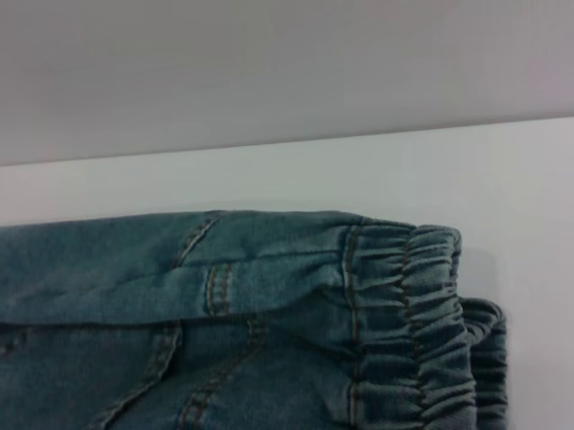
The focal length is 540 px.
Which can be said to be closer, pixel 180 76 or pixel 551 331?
pixel 551 331

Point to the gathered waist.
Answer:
(403, 313)

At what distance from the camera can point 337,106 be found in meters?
0.337

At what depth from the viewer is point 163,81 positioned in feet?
1.140

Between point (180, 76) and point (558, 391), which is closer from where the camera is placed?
point (558, 391)

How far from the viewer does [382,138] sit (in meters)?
0.330

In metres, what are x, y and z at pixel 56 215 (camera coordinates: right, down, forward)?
(-0.166, -0.001, 0.386)

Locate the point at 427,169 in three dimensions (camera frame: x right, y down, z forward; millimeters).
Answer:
(75, -26, 303)

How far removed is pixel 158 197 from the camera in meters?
0.361

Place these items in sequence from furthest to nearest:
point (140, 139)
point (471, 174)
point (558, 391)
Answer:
point (140, 139) → point (471, 174) → point (558, 391)

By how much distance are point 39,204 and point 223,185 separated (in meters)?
0.152

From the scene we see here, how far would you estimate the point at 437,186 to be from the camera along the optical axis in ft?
0.960

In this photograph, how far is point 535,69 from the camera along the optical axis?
0.291 metres

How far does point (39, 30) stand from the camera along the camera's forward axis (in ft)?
1.096

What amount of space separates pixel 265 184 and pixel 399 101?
95 mm

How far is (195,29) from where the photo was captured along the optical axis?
1.018ft

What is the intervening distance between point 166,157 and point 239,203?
0.087 meters

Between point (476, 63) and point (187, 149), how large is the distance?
0.205 meters
